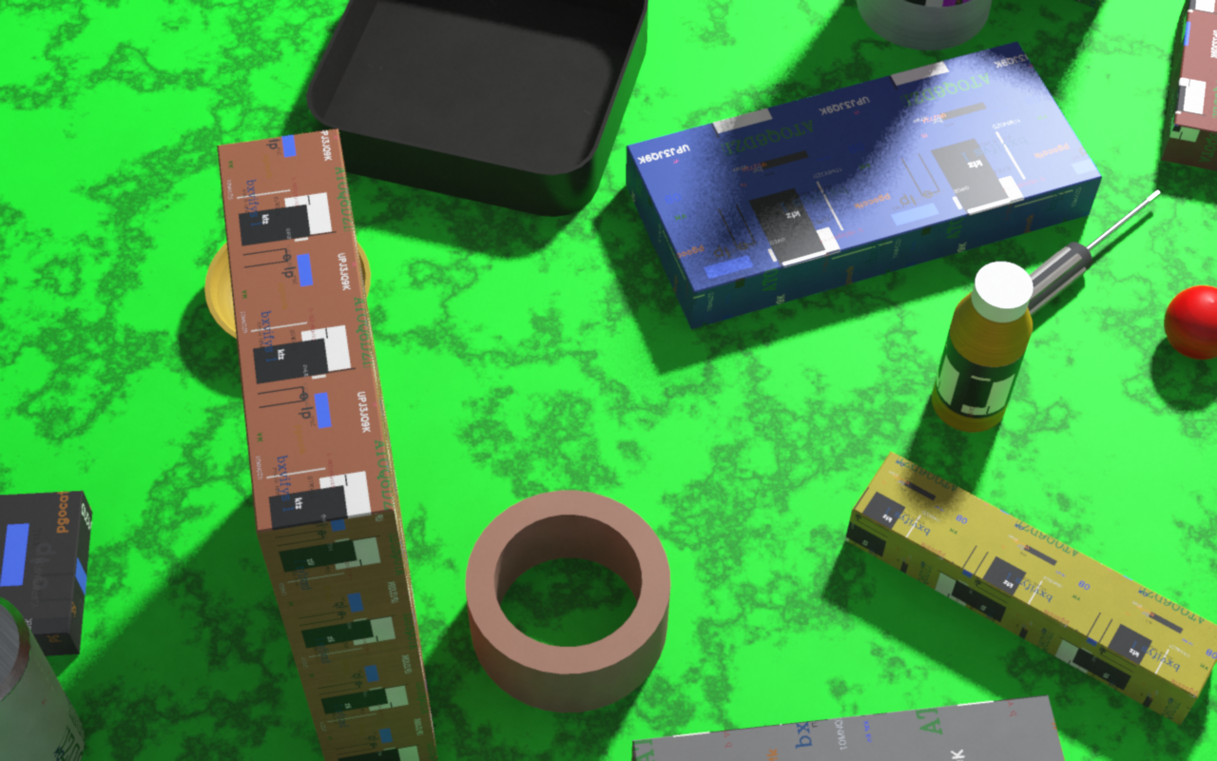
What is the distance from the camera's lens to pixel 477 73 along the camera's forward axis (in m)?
1.242

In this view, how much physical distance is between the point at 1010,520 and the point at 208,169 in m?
0.532

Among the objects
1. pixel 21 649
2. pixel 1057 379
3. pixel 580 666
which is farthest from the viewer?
pixel 1057 379

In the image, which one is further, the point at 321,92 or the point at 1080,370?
the point at 321,92

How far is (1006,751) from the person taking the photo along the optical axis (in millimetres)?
927

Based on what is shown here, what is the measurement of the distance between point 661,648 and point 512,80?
409 millimetres

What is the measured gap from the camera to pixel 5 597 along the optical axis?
3.319 ft

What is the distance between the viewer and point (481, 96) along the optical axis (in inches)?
48.48

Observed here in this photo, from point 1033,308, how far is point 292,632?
0.506 meters

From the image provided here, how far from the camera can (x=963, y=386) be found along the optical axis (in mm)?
1067

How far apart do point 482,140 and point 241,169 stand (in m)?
0.365

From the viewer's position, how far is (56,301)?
45.13 inches

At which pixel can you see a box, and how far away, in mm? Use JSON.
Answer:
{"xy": [858, 183], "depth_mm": 1150}

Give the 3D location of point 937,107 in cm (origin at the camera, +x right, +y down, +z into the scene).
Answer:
(20.1, -16.7, 118.3)

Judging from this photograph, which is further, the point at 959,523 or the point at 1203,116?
the point at 1203,116

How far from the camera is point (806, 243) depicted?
1.126 metres

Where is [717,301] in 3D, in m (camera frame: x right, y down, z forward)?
(0.063, -0.046, 1.122)

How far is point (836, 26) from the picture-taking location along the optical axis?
127.1 cm
